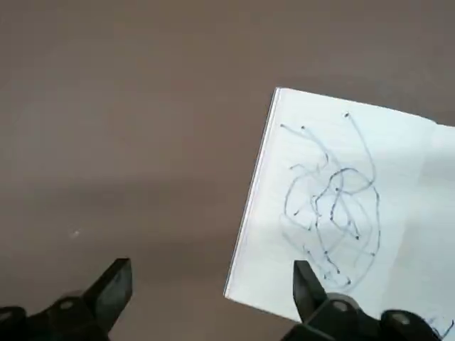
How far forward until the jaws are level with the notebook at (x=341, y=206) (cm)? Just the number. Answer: 10.2
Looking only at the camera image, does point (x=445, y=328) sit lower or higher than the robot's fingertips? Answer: lower
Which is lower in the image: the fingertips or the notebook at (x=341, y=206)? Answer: the fingertips
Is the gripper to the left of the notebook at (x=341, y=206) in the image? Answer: yes
